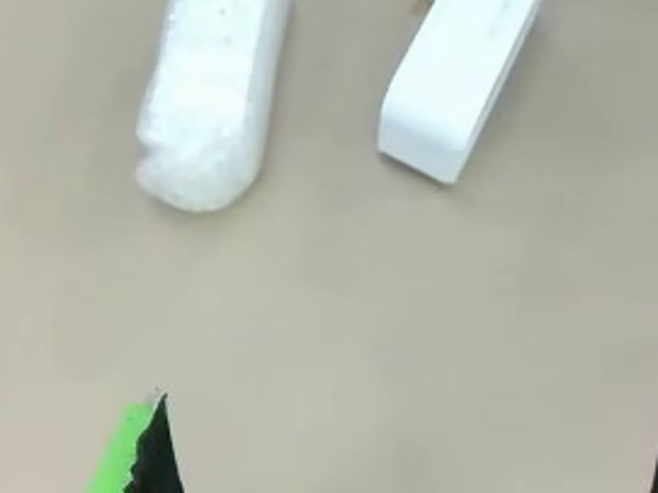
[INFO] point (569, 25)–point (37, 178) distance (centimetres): 33.6
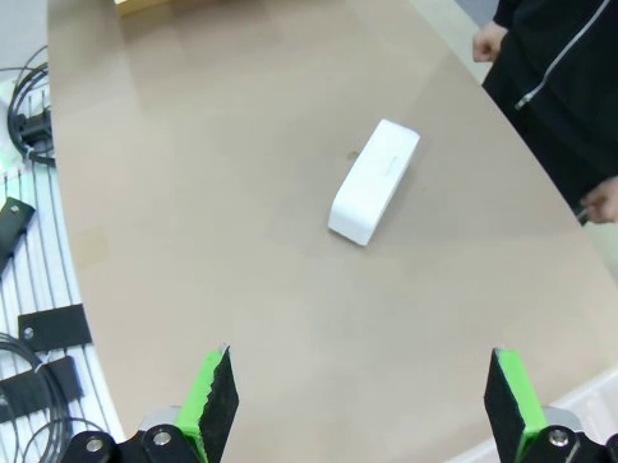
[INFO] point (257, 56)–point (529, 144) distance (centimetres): 47.5
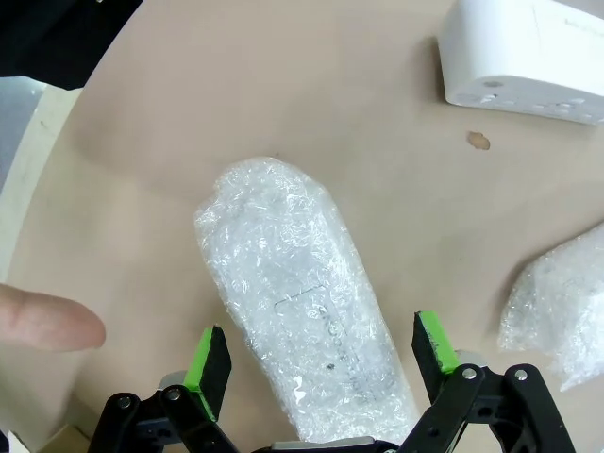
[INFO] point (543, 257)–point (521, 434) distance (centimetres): 14.5
